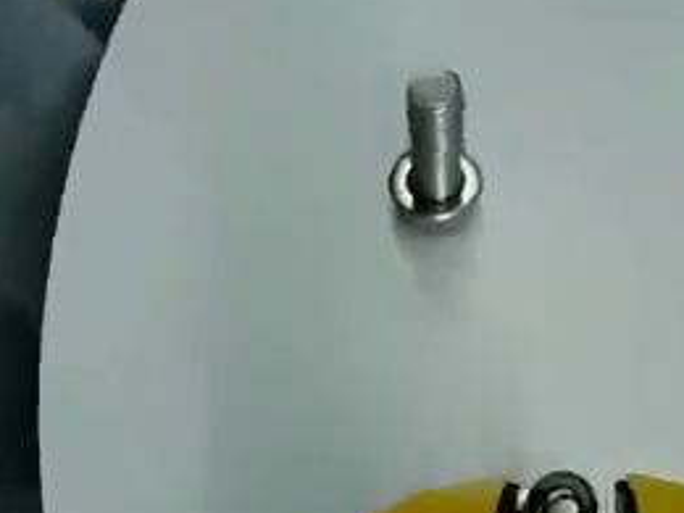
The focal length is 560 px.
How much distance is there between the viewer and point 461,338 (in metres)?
0.20

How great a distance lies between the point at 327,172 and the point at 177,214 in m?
0.07

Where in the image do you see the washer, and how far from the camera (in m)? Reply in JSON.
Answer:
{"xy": [561, 509], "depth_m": 0.115}

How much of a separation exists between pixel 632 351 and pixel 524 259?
55 mm

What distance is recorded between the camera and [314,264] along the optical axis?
222 mm

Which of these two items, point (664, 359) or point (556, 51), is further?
point (556, 51)

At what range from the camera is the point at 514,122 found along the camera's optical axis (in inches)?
9.56

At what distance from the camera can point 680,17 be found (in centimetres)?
26.9

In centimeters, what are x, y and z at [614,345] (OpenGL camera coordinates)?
(9.8, -3.4, -18.4)

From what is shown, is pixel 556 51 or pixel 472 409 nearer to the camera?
pixel 472 409

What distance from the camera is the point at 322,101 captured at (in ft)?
0.88

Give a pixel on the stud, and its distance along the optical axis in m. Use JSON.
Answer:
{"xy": [430, 153], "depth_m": 0.187}

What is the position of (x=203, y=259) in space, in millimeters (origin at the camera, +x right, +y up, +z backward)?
(-60, -1, -233)

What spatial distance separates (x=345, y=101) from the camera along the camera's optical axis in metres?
0.27

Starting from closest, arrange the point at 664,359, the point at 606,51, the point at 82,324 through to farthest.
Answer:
1. the point at 664,359
2. the point at 82,324
3. the point at 606,51

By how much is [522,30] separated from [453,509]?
262 mm

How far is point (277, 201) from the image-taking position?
0.791ft

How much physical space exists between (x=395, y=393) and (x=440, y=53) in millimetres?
176

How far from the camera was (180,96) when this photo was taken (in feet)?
0.95
